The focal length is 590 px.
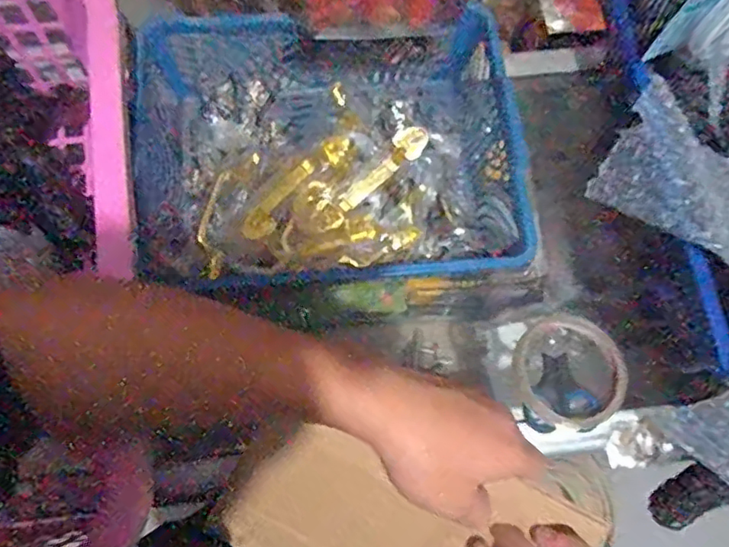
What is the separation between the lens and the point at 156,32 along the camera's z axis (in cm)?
46.9

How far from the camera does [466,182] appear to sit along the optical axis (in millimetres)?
513

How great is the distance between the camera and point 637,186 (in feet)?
1.469

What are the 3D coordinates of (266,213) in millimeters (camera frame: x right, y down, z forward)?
(-76, -45, 458)

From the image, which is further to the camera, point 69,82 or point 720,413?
point 69,82

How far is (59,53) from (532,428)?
0.476 metres

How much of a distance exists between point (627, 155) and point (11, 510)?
46.5cm

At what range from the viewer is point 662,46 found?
447 millimetres

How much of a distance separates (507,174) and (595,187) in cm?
7.1

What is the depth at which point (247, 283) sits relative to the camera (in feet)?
1.312

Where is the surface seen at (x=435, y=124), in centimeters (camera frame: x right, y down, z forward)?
(6.0, -12.6, 51.5)

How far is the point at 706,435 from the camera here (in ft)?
1.361

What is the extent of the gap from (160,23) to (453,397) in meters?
0.370

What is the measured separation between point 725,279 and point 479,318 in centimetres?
29.2

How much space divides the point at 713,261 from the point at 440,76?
0.832 ft

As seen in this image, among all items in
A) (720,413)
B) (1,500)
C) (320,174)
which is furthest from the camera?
(320,174)

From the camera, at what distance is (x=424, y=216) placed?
500 millimetres

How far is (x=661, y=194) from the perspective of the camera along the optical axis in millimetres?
428

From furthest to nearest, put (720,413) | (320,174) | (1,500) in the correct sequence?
(320,174) → (720,413) → (1,500)

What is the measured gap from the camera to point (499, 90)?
503mm

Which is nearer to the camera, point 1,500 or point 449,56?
point 1,500

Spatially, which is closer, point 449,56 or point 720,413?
point 720,413

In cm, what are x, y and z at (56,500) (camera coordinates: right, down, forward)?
(-16.5, 12.1, 30.5)
